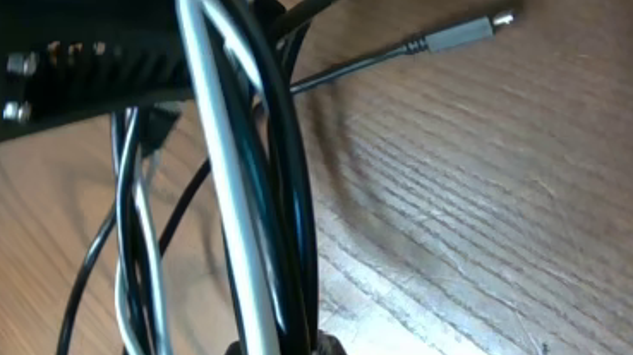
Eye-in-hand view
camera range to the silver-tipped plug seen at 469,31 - 18.0 cm
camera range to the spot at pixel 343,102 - 20.6 cm
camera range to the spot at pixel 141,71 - 13.3 cm
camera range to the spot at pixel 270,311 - 7.7 cm
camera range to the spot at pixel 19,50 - 10.0 cm
